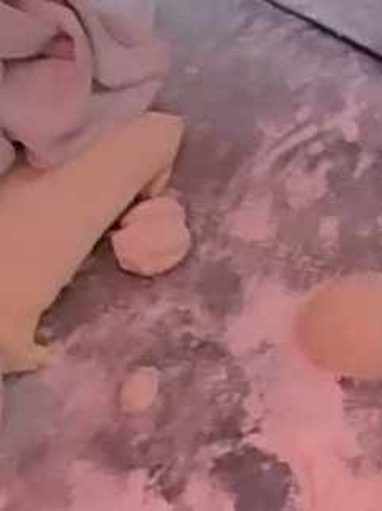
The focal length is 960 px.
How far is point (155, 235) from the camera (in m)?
0.576
